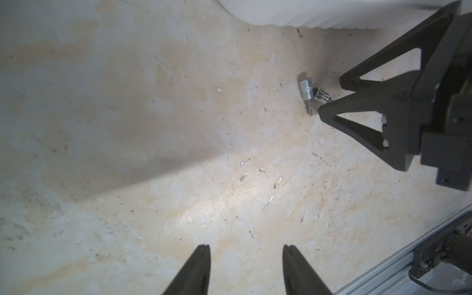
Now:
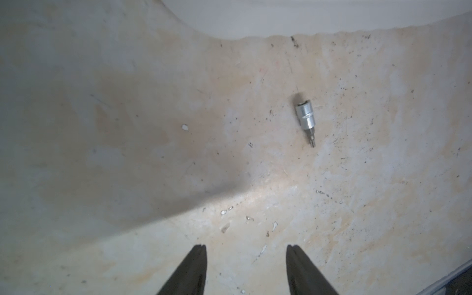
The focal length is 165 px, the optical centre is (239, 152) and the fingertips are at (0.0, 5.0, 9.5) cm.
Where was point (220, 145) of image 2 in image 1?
[243, 107]
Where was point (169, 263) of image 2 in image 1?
[198, 202]
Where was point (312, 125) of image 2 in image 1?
[310, 96]
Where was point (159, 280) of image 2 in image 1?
[189, 216]
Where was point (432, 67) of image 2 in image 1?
[397, 62]
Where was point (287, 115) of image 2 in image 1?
[292, 88]
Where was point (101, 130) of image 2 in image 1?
[159, 85]
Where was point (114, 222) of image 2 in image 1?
[161, 162]
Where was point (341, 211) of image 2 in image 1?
[331, 173]
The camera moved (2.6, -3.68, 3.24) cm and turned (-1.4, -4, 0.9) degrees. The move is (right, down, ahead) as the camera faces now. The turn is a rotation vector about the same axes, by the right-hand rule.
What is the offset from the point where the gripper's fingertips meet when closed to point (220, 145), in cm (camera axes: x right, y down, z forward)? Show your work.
In image 1: (243, 107)
Lens distortion: small, but non-square pixels can throw off triangulation
Estimated depth ≈ 11.2 cm
Right of the camera = (x - centre x) × depth / focal length = (220 - 239) × 11.2 / 165 = -1.3 cm
Down from the camera = (y - centre y) × depth / focal length = (145 - 152) × 11.2 / 165 = -0.5 cm
Offset = (right, down, depth) - fingertips = (-1.3, -0.5, 11.2) - (0.0, 5.0, 9.5) = (-1.3, -5.5, 1.7) cm
Between the fingers? no
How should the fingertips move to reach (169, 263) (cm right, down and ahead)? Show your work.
In image 1: (198, 202)
Lens distortion: small
With the camera's turn undone = (198, 202) rotated by (1.4, 4, -0.9) degrees = (211, 197)
Disparity in y = 197 - 263 = -66 px
Pixels from centre = 197 - 152 = 45 px
Depth = (focal length × move down - pixels from centre × move ahead) / disparity = (165 × (-3.68) - 45 × 3.24) / (-66) = (-607.2 - 145.8) / (-66) = -753 / (-66) = 11.4 cm
Right of the camera ≈ -4.9 cm
Down from the camera ≈ 7.2 cm
Offset = (right, down, depth) - fingertips = (-4.9, 7.2, 11.4) - (0.0, 5.0, 9.5) = (-4.9, 2.2, 1.9) cm
Between the fingers? no
